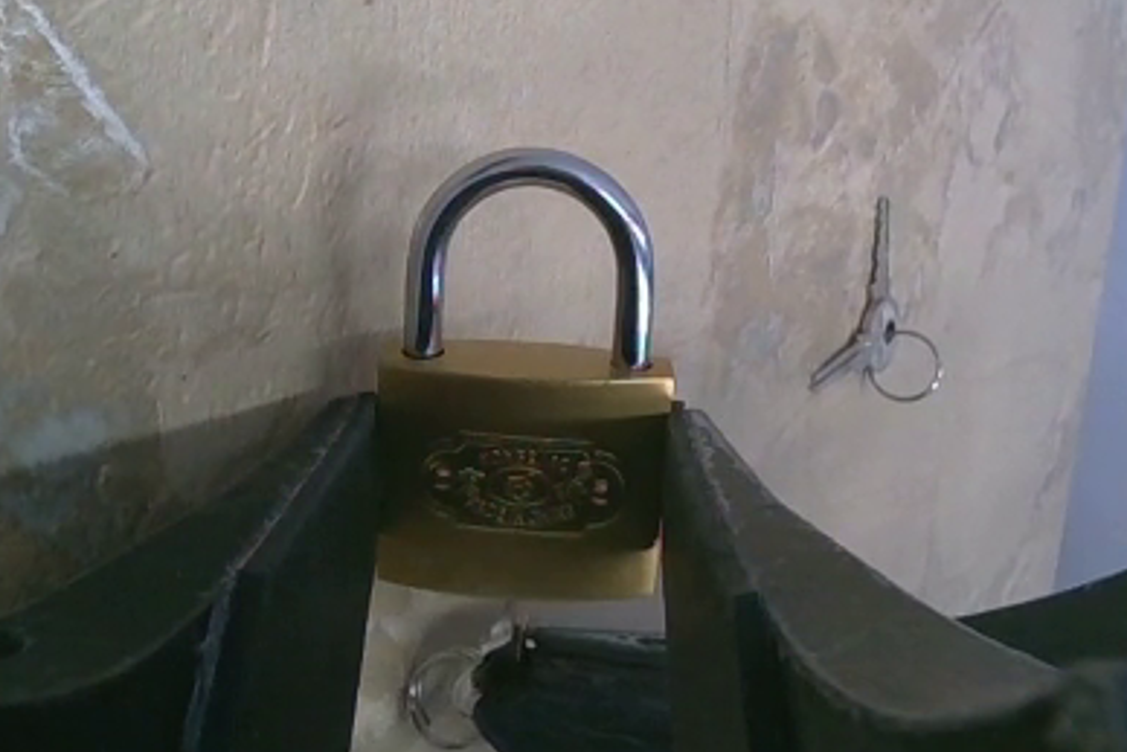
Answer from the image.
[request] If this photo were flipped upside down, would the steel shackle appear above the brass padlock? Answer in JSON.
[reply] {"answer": "no"}
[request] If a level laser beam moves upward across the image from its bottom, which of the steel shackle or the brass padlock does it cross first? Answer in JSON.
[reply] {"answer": "the brass padlock"}
